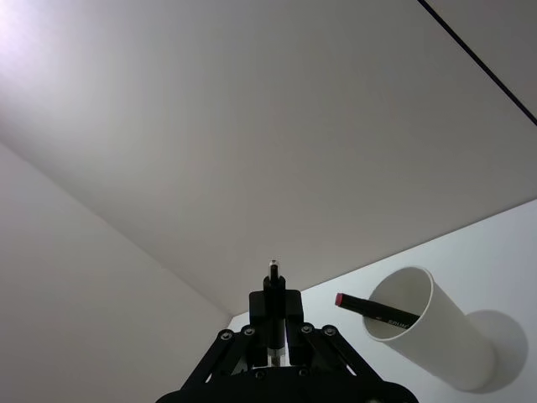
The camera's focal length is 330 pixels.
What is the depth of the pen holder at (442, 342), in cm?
31.6
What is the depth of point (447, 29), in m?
0.35
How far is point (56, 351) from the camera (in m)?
0.77
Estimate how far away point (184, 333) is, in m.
0.94
